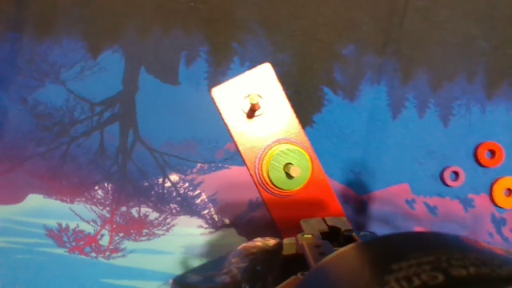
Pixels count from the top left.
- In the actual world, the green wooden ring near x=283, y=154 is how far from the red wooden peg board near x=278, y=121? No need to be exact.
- around 2 in
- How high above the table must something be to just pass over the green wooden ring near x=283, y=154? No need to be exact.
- around 2 in
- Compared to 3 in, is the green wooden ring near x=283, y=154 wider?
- no
